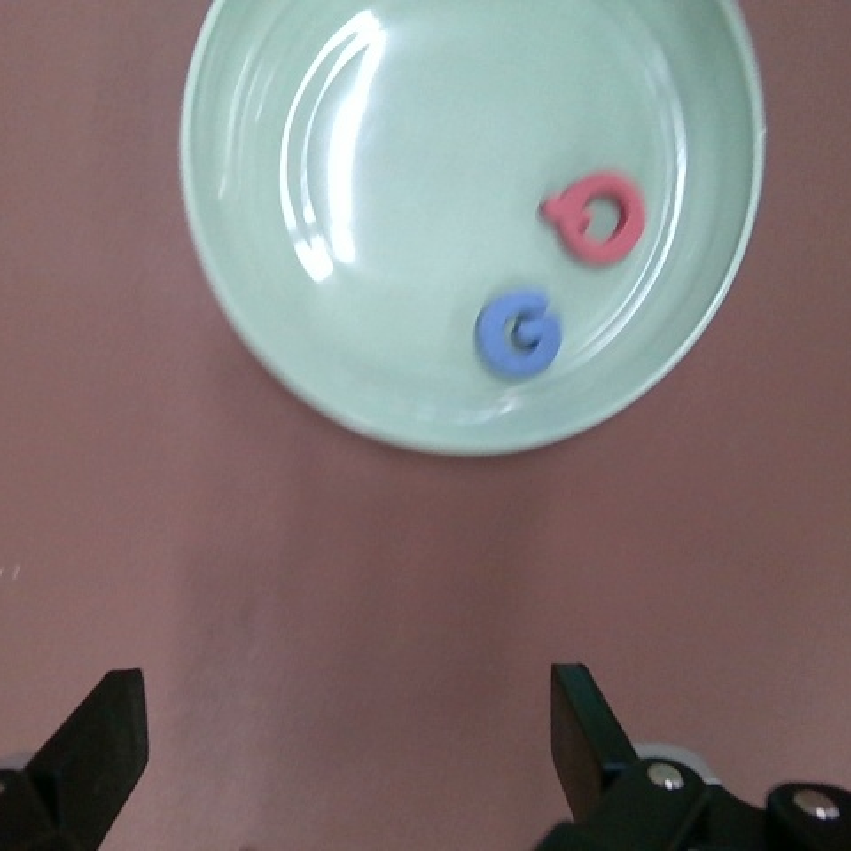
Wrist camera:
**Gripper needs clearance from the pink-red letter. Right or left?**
left

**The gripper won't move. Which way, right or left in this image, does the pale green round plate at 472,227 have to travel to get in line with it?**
left

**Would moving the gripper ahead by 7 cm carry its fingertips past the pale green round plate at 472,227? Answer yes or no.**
no

